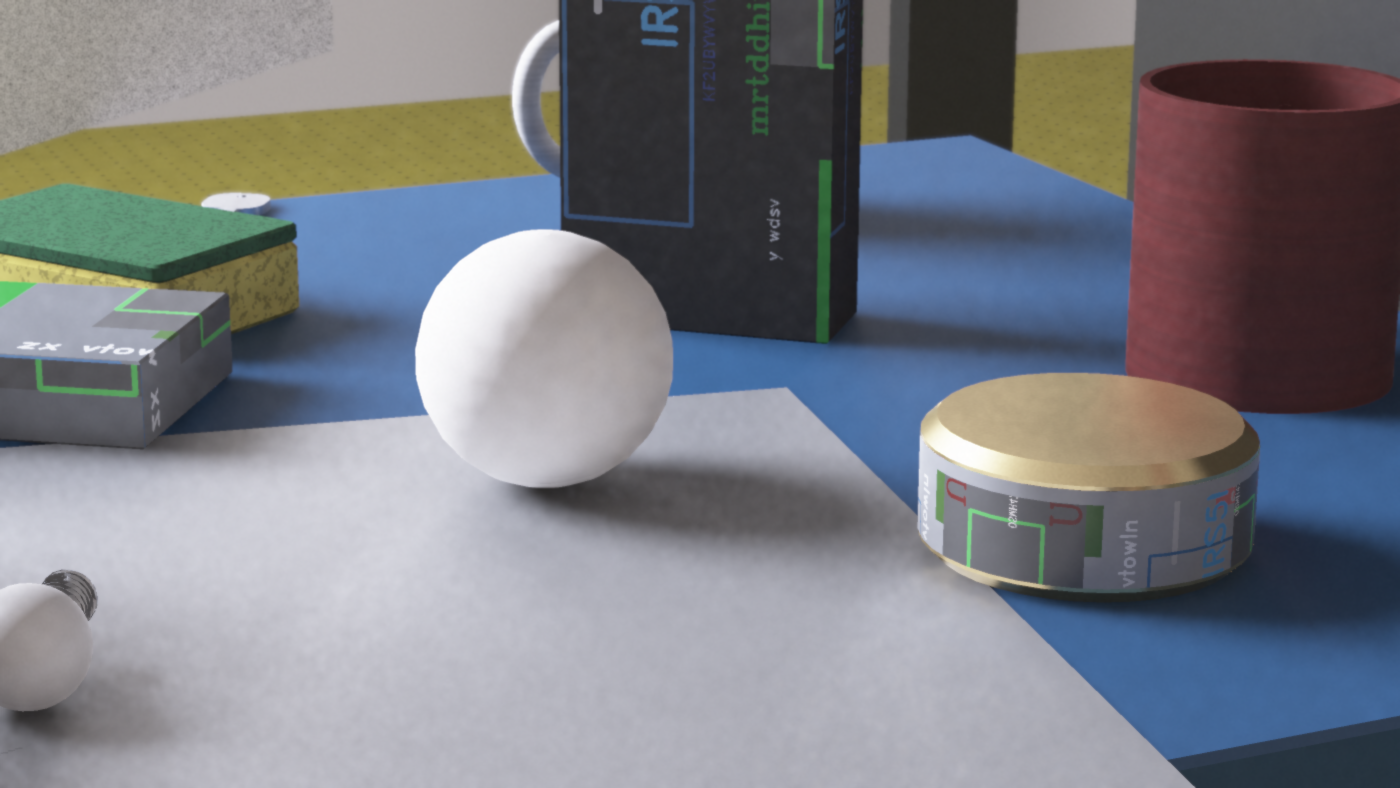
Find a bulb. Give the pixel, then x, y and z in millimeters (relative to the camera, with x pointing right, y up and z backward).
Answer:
(45,639), at (-141, -53, -629)

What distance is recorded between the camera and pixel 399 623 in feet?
2.27

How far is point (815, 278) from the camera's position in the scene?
0.92 metres

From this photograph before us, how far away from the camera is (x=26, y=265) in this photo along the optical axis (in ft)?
3.03

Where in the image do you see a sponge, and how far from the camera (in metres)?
[151,248], 0.914 metres

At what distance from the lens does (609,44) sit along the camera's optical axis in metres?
0.91

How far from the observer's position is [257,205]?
1.08 metres

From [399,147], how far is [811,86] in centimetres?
425.6

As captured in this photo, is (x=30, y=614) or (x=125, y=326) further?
(x=125, y=326)

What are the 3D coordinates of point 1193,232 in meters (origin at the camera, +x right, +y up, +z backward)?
(0.144, 0.047, -0.850)

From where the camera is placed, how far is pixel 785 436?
831 mm

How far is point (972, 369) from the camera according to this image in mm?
897

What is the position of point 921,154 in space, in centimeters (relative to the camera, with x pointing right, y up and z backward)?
(9.0, 9.7, -118.6)

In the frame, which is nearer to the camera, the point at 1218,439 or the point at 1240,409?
the point at 1218,439

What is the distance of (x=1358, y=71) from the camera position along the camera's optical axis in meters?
0.89

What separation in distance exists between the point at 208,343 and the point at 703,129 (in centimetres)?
16.9

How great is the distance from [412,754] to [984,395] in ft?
0.66

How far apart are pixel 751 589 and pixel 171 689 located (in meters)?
0.15

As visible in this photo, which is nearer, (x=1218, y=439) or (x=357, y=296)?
(x=1218, y=439)
